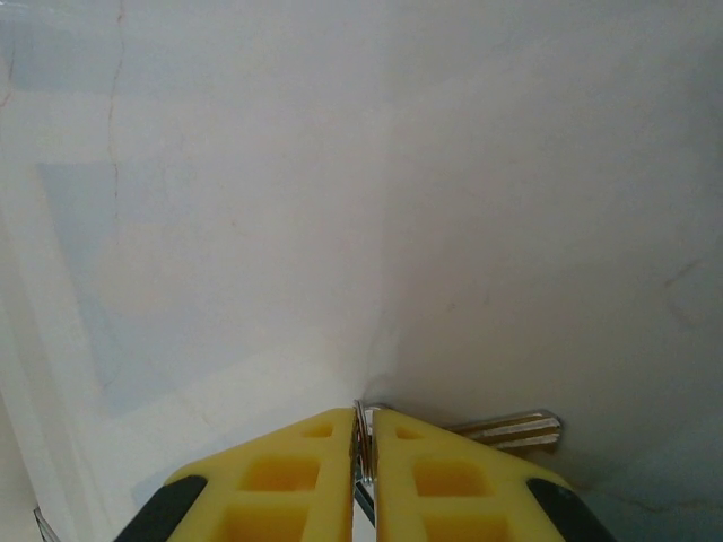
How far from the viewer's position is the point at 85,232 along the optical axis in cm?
20.1

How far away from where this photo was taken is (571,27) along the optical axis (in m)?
0.057

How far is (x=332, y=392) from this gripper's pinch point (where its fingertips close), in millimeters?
16

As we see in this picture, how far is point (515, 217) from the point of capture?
0.222 ft

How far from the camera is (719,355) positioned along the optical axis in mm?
54

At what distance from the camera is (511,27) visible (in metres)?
0.062

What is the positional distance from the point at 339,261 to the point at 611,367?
0.178 ft

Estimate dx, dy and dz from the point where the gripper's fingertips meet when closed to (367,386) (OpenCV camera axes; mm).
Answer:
(1, -8, 5)

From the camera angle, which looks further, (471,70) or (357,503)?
(357,503)

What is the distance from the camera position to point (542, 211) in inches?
2.55

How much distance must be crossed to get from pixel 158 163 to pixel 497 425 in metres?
0.123

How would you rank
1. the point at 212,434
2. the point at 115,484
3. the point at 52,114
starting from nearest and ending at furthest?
the point at 212,434 < the point at 52,114 < the point at 115,484

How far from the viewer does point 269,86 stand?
0.097 m

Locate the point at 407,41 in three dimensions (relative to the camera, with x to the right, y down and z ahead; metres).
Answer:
(0.008, -0.038, 0.073)

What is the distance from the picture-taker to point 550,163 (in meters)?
0.062

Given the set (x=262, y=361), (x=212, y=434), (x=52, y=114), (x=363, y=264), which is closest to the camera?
(x=363, y=264)

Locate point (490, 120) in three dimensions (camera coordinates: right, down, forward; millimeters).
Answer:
(20, -23, 67)

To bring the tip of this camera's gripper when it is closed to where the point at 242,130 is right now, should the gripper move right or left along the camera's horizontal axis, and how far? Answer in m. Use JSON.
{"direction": "left", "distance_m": 0.030}

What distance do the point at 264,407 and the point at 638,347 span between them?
0.102 meters

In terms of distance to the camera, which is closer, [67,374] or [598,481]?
[598,481]

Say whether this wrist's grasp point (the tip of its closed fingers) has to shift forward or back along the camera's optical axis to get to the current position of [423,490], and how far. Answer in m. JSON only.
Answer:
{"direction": "back", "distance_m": 0.022}

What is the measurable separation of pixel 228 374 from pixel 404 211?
0.090 m

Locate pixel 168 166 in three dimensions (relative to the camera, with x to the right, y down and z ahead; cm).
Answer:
(-5.8, -3.2, 13.5)

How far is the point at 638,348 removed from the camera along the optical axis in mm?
60

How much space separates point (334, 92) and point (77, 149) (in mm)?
151

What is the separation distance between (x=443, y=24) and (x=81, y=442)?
36.3 cm

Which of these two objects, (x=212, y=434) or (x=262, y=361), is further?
(x=212, y=434)
